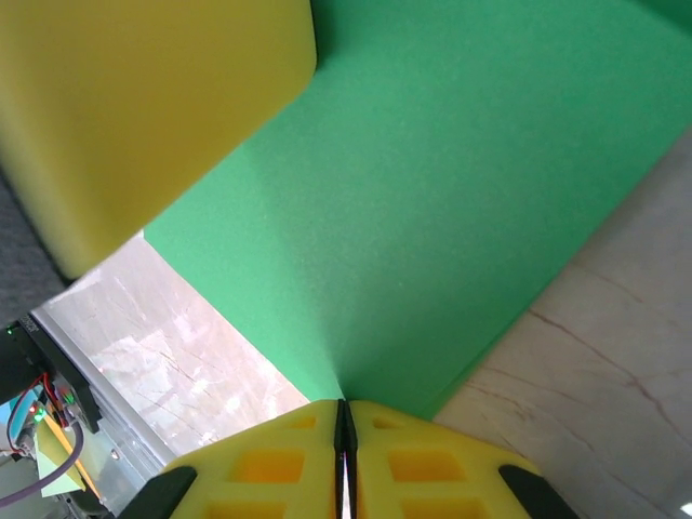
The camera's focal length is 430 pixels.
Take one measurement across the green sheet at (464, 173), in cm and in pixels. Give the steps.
True size ≈ 4.2 cm
Endpoints: (319, 46), (565, 262)
Size in pixels = sqrt((565 - 319)^2 + (262 - 46)^2) = 327 px
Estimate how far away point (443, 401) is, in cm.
7.3
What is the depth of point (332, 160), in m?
0.07
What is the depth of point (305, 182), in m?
0.07
